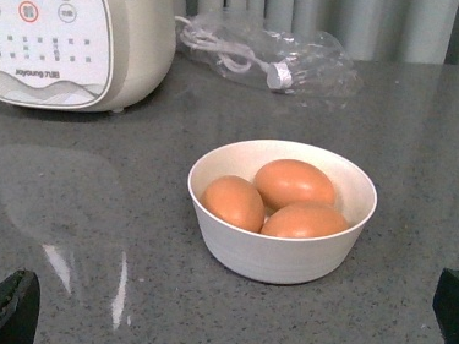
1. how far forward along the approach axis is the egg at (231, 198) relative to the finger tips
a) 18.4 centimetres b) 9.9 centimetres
a
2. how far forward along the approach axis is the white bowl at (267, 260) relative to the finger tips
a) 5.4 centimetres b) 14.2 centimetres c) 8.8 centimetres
b
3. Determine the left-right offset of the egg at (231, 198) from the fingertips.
Right: 1.9 centimetres
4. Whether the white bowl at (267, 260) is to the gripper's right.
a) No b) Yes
b
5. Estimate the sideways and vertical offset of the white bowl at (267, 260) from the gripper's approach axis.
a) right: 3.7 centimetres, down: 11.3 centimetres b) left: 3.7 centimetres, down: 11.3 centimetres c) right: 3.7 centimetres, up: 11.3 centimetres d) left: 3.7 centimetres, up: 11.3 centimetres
a
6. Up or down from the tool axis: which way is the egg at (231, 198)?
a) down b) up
a
